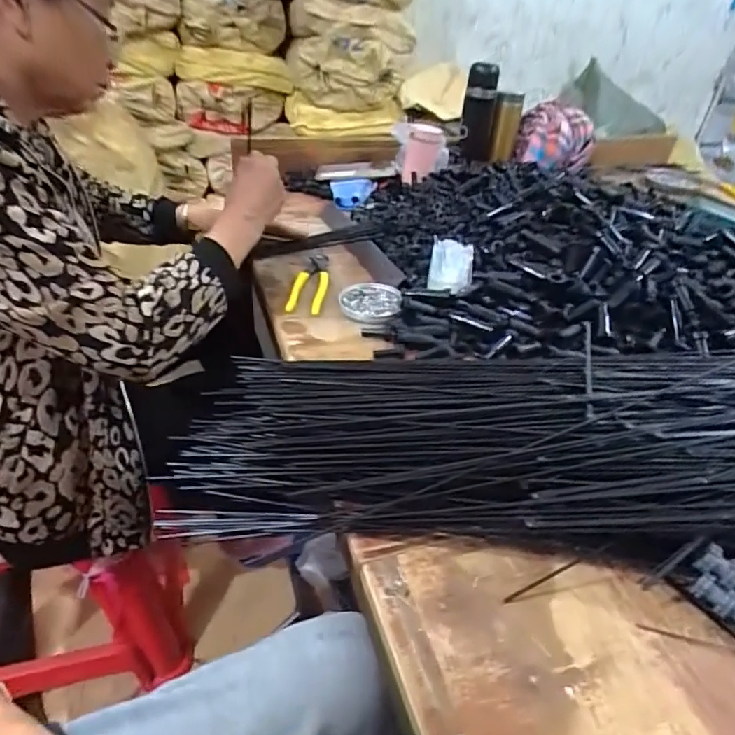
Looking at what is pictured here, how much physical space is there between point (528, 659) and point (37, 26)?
0.757 metres

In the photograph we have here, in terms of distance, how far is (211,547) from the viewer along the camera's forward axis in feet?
3.940

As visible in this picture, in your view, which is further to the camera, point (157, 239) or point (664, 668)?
point (157, 239)

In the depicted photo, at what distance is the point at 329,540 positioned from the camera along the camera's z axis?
0.996 metres

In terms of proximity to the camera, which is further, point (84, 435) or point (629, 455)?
point (84, 435)

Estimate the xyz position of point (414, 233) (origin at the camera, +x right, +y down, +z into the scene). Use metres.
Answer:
(0.077, -0.219, 0.856)

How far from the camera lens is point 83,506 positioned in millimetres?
683

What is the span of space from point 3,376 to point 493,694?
58.8 centimetres

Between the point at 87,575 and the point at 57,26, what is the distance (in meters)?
0.749

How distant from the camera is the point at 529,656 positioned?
0.363 metres

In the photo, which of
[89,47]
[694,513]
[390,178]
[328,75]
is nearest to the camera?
[694,513]

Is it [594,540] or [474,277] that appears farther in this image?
[474,277]

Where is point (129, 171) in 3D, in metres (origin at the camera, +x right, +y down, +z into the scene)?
(-0.842, -0.696, 1.859)

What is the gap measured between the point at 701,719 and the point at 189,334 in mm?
566

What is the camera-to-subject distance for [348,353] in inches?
24.77

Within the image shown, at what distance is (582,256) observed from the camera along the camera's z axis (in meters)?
0.731

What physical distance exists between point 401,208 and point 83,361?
0.595m

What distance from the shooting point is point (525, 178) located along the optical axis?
0.892 m

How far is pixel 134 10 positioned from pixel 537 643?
77.90 inches

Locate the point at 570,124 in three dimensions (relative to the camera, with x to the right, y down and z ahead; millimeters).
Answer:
(437, -525, 1132)

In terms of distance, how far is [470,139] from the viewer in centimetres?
112.1

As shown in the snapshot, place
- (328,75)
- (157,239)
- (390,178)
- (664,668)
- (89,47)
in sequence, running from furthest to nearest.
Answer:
(328,75) → (390,178) → (157,239) → (89,47) → (664,668)

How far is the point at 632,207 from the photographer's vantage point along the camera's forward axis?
85.1 centimetres
